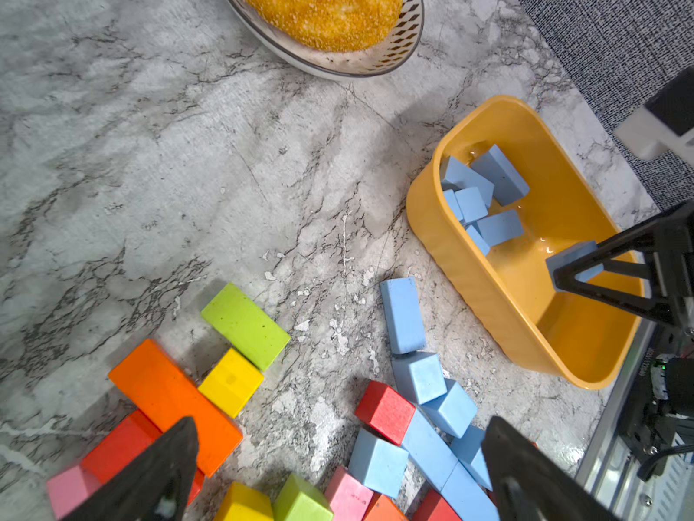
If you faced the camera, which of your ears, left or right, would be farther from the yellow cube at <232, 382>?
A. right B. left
B.
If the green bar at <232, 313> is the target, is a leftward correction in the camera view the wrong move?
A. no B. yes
A.
